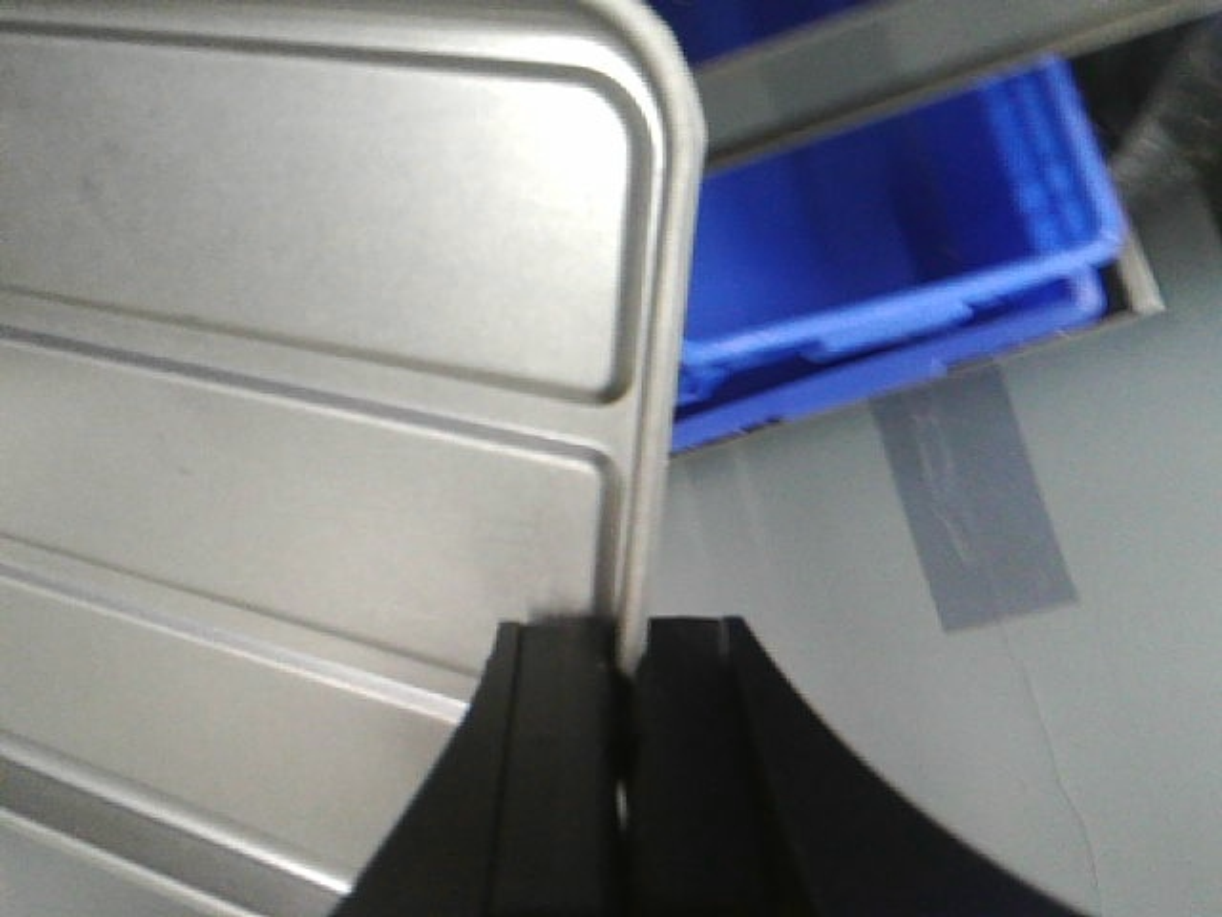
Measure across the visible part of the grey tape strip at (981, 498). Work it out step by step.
Real size ≈ 13.3 cm
Edges: (909, 522), (1036, 480)
Size in pixels = √((1036 − 909)² + (522 − 480)²) = 134 px
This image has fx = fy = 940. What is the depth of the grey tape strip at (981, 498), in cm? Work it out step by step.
Depth = focal length × real size ÷ size in pixels = 940 × 13.3 ÷ 134 = 93.3 cm
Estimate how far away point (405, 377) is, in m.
0.132
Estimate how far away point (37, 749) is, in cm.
18.6
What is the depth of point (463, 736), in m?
0.090
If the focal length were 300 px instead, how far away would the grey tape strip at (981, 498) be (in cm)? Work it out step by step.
Depth = focal length × real size ÷ size in pixels = 300 × 13.3 ÷ 134 = 29.8 cm
